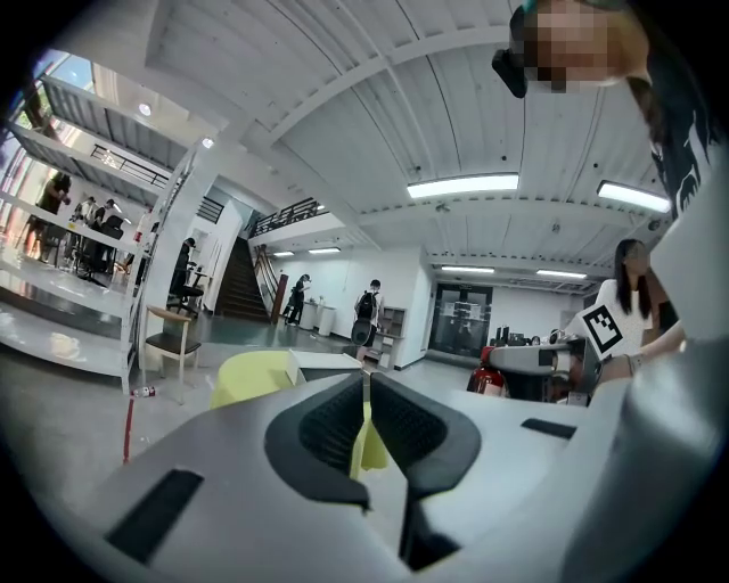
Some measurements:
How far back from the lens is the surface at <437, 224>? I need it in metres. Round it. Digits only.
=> 3.0
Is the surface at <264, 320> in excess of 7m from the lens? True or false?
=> false
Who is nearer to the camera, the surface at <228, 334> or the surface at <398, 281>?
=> surface at <228, 334>
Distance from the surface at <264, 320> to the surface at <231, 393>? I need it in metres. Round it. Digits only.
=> 4.0
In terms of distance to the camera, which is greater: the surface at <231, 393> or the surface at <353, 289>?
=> surface at <353, 289>
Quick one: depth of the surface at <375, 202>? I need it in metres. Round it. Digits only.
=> 2.7
